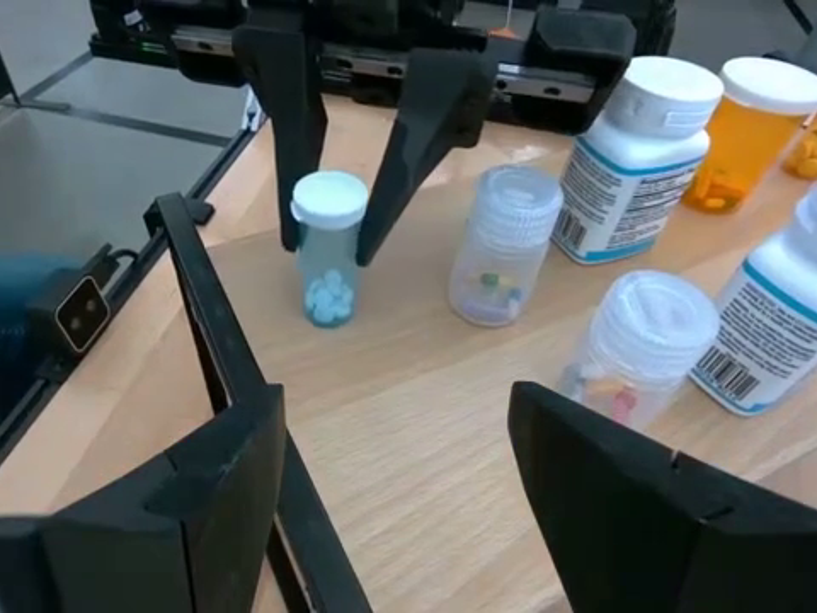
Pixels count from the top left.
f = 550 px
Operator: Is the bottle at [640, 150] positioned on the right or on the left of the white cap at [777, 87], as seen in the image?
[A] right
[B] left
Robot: B
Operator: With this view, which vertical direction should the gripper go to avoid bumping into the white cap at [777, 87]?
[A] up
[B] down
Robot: B
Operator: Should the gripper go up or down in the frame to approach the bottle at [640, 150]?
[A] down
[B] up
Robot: B
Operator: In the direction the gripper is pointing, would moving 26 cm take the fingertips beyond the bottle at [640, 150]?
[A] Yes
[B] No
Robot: A
